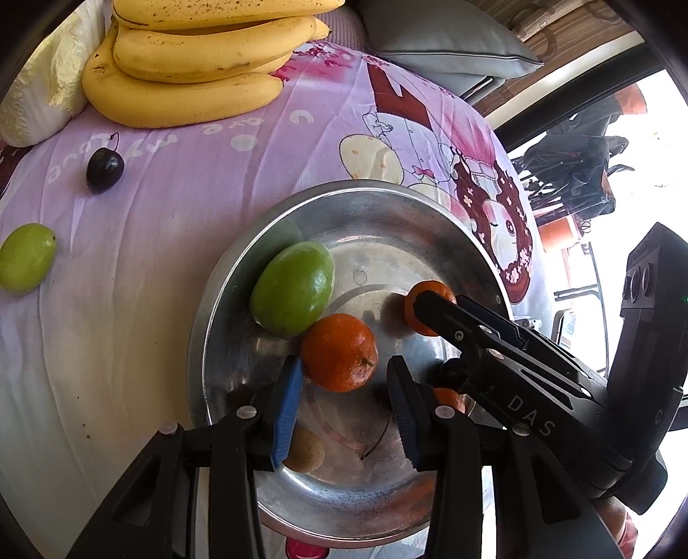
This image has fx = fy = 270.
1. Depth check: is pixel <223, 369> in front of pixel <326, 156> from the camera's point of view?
yes
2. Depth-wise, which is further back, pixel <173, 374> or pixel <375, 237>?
pixel <375, 237>
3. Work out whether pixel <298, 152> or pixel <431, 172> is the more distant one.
pixel <431, 172>
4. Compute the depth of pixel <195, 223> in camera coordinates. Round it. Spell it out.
thirteen centimetres
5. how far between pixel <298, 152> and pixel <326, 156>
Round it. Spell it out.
two centimetres
